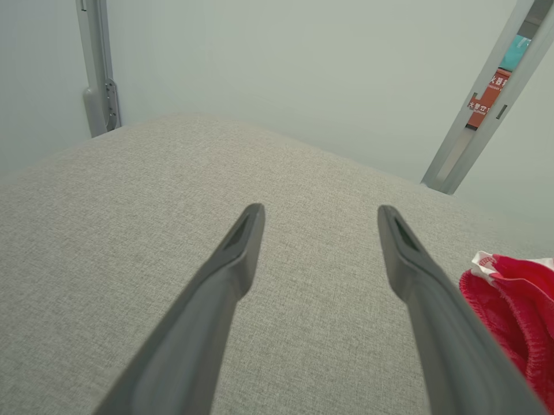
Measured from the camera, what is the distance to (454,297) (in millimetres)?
65

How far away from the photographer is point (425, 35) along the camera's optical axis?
0.565 meters

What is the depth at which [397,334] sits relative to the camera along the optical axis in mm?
227

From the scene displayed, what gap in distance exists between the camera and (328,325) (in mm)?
228

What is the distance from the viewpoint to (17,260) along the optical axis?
0.242 metres

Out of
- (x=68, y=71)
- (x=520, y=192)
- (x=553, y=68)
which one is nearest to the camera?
(x=553, y=68)

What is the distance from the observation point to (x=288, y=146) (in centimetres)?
47.7

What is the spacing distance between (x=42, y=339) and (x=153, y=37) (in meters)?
0.816

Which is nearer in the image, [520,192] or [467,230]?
[467,230]

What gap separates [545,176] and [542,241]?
1.274 ft

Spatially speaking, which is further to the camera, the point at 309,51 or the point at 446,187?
the point at 446,187

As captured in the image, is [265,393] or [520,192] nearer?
[265,393]

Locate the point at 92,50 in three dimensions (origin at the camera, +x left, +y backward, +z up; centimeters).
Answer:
(46.8, -74.2, 40.0)

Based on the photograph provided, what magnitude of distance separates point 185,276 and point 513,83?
75.2 cm

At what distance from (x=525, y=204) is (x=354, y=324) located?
75.6 cm

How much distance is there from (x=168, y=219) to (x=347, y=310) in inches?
7.49

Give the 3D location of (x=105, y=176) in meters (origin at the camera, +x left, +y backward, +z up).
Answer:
(0.189, -0.333, 0.035)

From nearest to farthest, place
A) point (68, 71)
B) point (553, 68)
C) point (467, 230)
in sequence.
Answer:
point (467, 230), point (553, 68), point (68, 71)

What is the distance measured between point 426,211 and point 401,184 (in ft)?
0.225

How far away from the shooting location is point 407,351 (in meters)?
0.217

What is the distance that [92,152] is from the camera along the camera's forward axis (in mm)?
376

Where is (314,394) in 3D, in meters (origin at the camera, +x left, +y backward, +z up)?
(-0.026, -0.193, -0.129)

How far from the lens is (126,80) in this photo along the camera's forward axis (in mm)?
881
